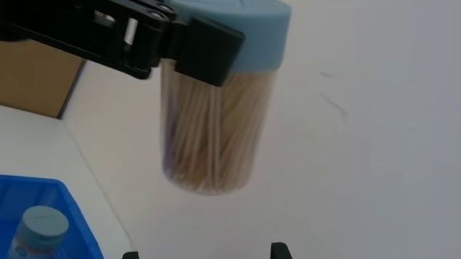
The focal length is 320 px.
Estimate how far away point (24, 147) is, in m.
0.627
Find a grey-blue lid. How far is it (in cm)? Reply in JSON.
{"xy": [44, 225], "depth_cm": 35.3}
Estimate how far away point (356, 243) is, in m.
0.307
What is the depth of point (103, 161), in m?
0.651
